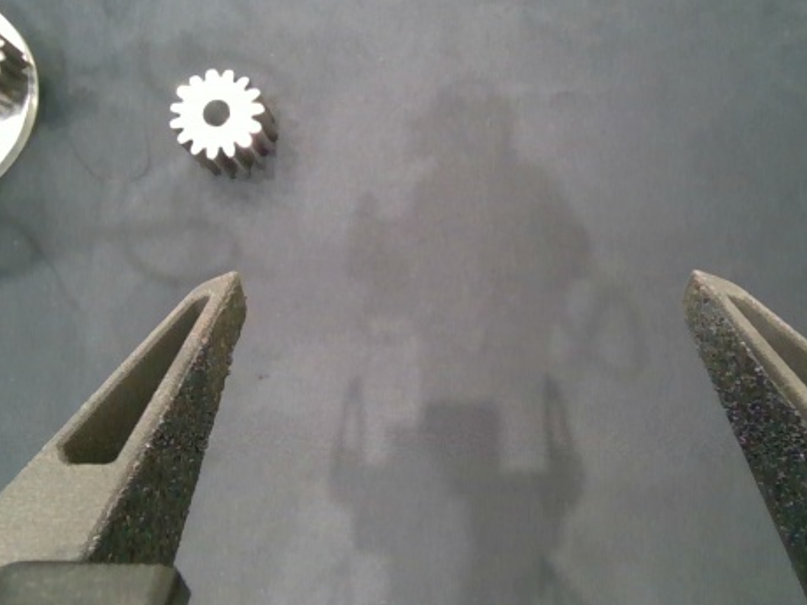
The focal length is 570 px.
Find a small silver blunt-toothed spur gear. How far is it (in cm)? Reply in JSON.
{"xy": [221, 123], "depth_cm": 30.9}
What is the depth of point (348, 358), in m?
0.31
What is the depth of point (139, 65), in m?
0.34
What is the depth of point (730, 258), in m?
0.31
